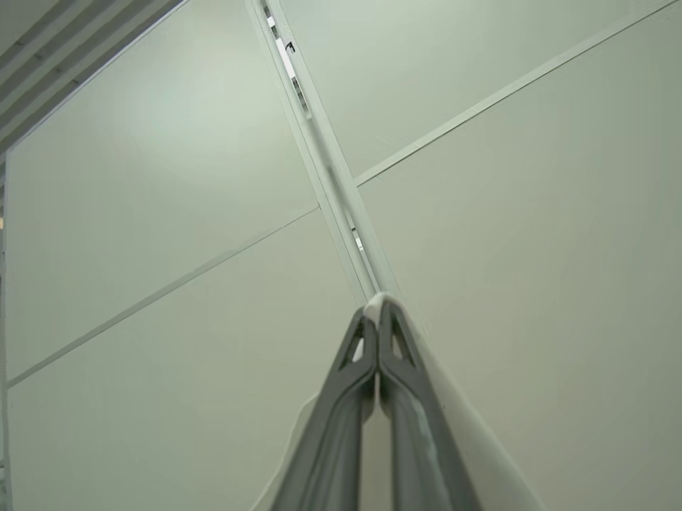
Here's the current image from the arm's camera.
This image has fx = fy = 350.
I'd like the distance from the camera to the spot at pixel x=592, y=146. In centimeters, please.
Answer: 41.1 centimeters
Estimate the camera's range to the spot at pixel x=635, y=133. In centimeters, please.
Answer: 39.7 centimeters
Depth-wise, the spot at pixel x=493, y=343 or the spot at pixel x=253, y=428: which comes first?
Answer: The spot at pixel x=493, y=343
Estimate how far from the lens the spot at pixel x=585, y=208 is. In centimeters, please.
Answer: 40.4 centimeters
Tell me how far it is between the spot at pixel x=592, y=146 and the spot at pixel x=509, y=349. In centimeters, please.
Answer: 27.8 centimeters
